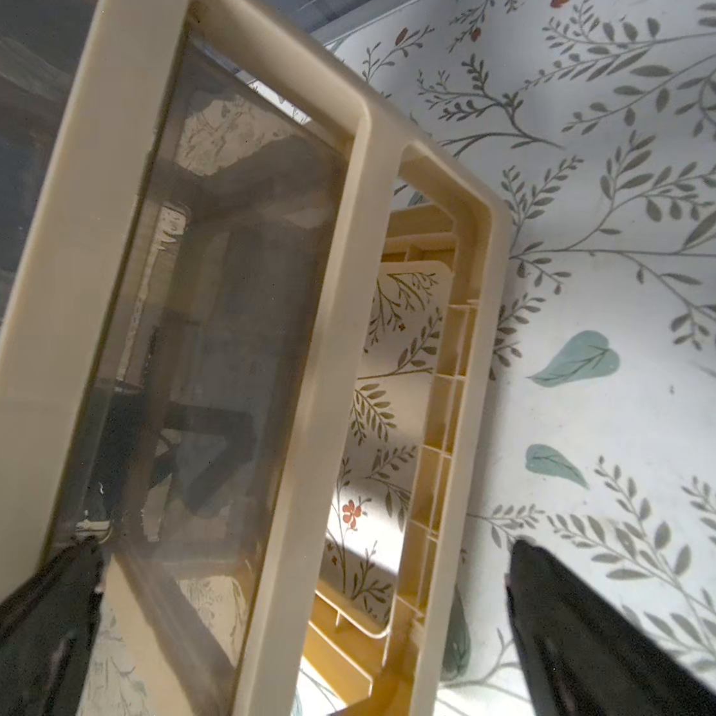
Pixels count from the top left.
Distance the end effector must still advance to draw even with the organizer located at 67,366? Round it.
=> 0.01 m
left or right of the jaws: the organizer located at 67,366
=> Left
